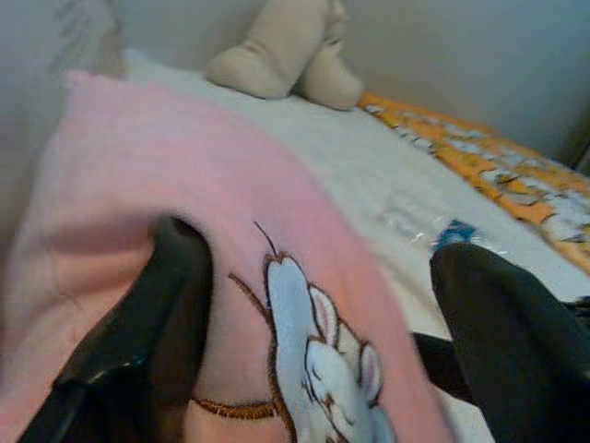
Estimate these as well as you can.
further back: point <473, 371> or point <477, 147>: Point <477, 147>
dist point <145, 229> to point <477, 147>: 1.351 metres
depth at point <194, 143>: 0.142 metres
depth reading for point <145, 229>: 0.096 metres
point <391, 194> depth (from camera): 0.691 metres
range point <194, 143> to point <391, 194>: 0.590 metres
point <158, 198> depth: 0.100 metres
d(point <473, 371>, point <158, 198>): 0.088 metres
